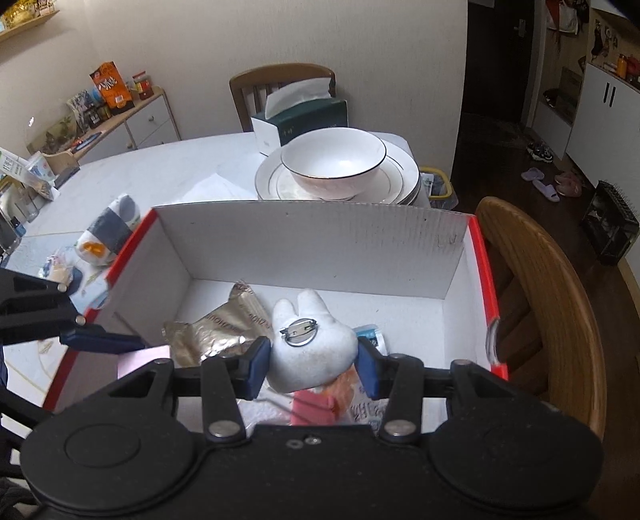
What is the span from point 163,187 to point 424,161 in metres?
1.120

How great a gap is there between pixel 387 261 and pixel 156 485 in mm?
238

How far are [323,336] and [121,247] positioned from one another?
0.386 metres

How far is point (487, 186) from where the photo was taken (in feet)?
5.157

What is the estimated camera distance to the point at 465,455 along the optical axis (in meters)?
0.043

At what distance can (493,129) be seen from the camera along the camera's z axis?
6.763 feet

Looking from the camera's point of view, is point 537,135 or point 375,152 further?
point 537,135

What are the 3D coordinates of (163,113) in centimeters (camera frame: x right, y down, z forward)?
(-69.4, -74.2, 110.9)

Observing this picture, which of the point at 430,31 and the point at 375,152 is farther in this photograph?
the point at 430,31

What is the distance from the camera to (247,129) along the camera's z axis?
118.5 cm

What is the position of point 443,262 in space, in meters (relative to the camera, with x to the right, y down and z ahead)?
(0.109, -0.009, 0.235)

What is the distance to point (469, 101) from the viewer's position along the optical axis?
2.127 meters

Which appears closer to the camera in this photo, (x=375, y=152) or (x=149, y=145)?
(x=375, y=152)

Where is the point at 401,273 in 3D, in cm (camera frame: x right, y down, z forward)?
(7.8, 0.0, 25.7)

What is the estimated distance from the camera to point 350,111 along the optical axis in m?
1.093

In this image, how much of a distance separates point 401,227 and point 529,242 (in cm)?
20.9

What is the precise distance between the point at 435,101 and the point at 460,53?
240mm

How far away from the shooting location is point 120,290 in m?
0.211

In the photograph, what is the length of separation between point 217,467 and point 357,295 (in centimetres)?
25.4

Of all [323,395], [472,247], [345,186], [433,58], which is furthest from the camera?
[433,58]

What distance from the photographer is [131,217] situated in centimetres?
37.4

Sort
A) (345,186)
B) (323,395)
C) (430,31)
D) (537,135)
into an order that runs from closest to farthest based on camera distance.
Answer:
(323,395)
(345,186)
(430,31)
(537,135)

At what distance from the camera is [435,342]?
249 millimetres
